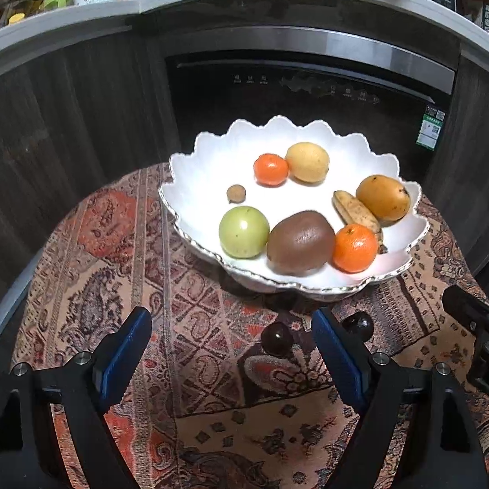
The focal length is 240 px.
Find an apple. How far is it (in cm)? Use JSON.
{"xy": [243, 232], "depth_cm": 21.3}
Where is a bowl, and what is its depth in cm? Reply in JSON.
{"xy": [194, 183], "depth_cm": 27.6}
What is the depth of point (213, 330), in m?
0.200
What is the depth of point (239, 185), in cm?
28.7
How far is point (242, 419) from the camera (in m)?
0.149
